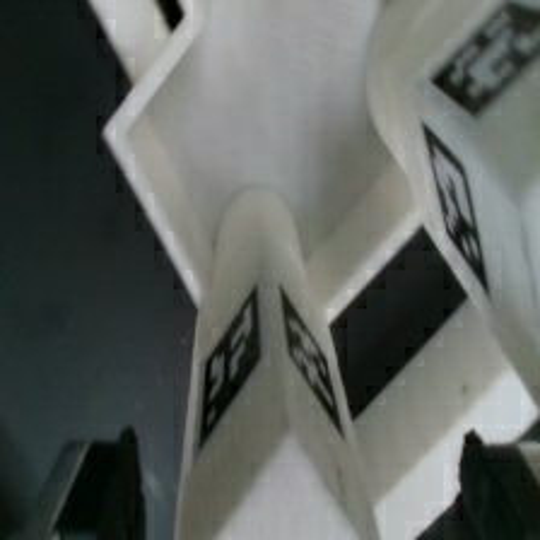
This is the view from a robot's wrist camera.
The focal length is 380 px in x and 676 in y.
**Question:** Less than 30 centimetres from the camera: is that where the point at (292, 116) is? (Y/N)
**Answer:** Y

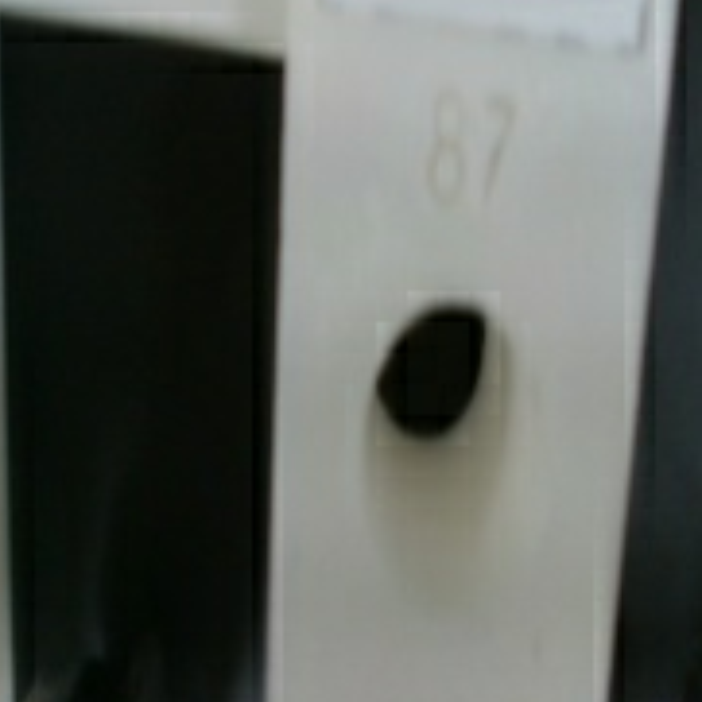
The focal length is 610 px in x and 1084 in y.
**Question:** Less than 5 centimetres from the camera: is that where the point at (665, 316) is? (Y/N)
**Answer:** N

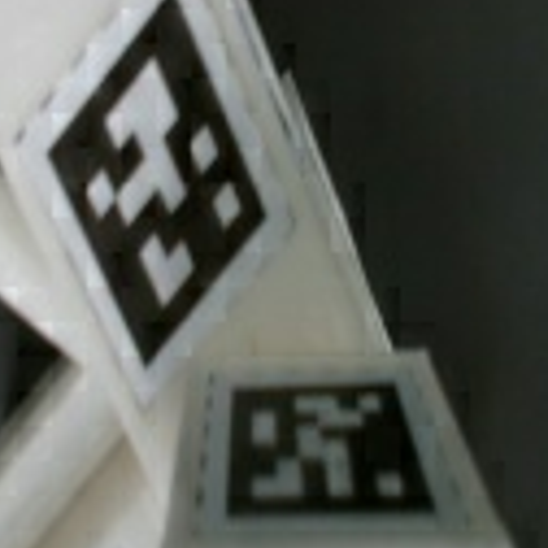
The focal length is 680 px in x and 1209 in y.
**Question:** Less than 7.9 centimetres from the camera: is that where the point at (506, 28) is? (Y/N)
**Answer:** N

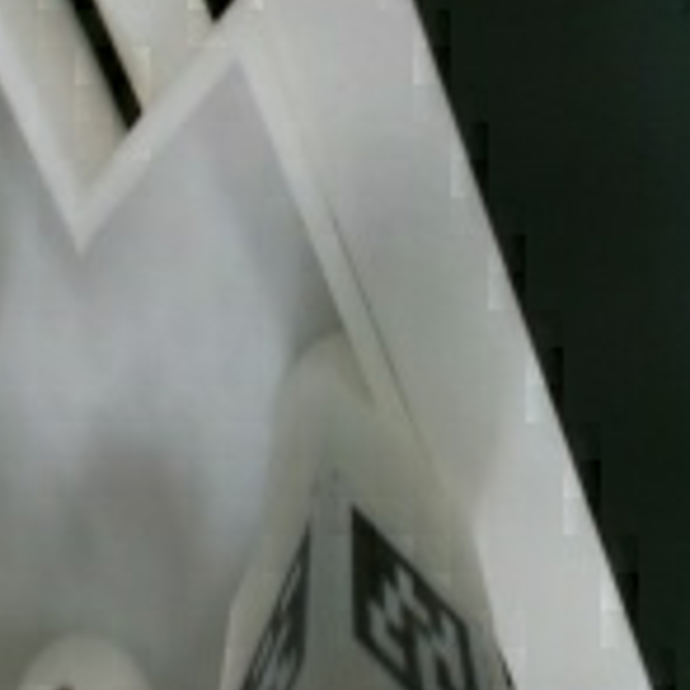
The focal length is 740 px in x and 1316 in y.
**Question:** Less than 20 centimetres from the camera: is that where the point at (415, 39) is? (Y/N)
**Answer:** Y

